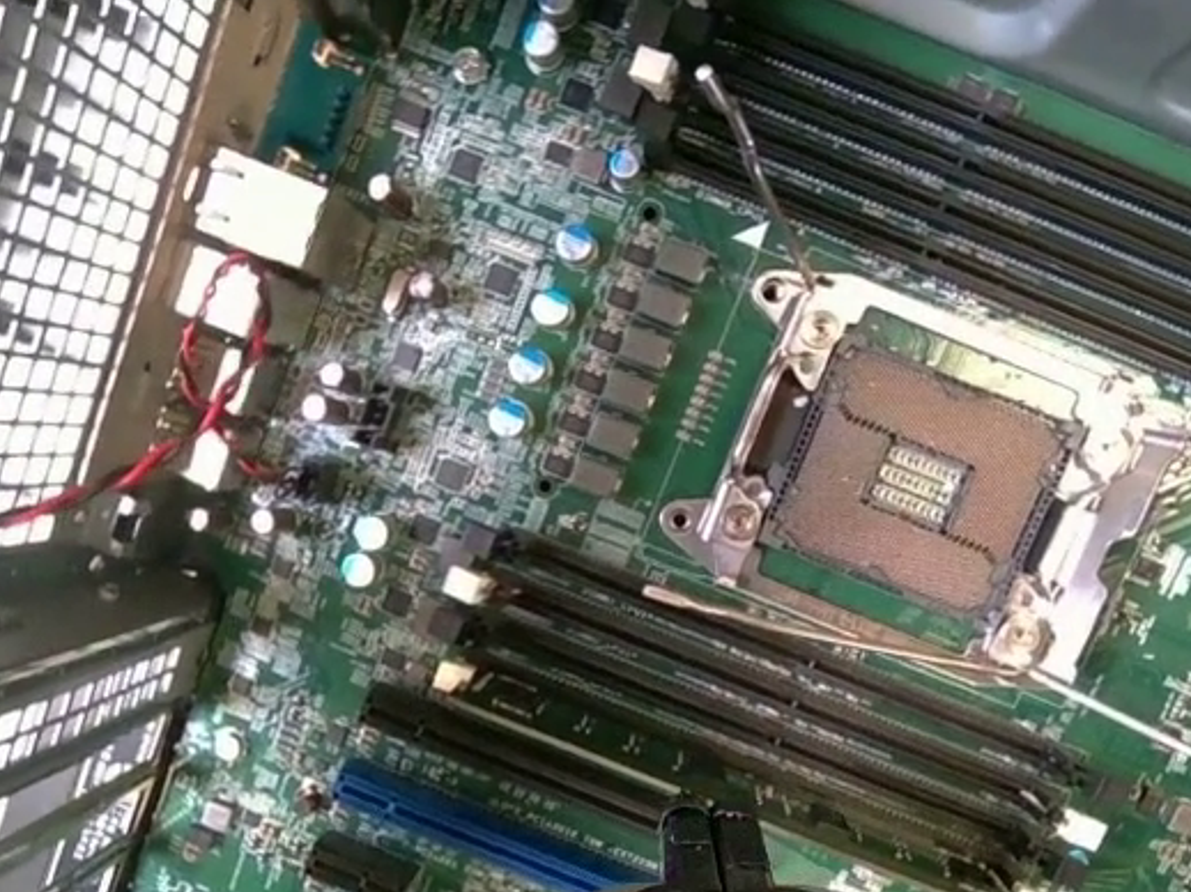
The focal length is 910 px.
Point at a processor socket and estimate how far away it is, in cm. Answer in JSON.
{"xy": [923, 479], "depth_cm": 20.7}
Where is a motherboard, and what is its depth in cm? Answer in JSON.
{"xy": [936, 559], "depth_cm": 20.7}
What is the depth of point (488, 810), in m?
0.221
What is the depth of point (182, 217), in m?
0.178
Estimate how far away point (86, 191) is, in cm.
15.3
